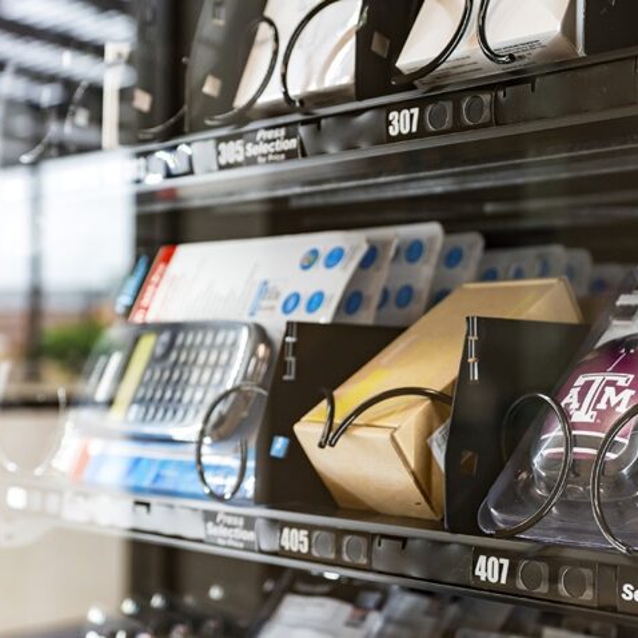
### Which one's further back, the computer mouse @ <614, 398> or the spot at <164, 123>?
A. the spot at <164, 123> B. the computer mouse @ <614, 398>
A

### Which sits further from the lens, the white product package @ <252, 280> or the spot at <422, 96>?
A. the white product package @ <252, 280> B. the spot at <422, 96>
A

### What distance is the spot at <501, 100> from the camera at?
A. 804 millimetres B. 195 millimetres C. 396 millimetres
A

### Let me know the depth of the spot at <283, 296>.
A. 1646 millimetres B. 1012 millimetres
B

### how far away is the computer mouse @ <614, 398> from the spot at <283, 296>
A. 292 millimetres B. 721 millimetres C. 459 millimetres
A

